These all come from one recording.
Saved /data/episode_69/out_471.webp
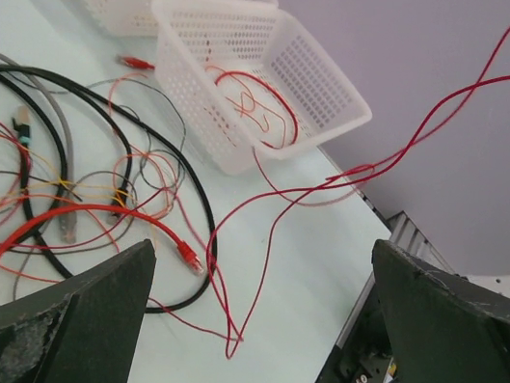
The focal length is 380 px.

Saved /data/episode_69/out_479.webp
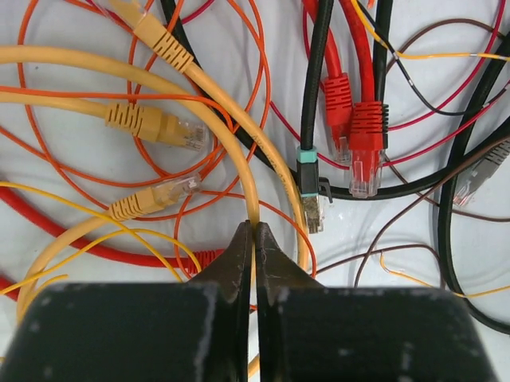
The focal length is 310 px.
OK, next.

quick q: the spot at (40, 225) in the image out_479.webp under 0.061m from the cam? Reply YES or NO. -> NO
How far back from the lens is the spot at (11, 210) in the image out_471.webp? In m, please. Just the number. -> 0.353
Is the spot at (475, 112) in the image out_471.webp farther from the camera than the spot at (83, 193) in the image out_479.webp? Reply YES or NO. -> YES
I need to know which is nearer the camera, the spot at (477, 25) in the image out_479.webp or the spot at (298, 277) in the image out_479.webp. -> spot at (298, 277) in the image out_479.webp
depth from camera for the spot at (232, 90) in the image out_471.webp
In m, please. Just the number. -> 0.645
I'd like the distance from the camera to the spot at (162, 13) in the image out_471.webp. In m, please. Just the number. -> 0.472
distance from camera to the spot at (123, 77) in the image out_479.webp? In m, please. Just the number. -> 0.130
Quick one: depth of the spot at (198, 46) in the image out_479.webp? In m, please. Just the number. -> 0.140
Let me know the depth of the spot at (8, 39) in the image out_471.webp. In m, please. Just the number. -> 0.453
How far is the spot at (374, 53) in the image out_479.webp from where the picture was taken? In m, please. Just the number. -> 0.142
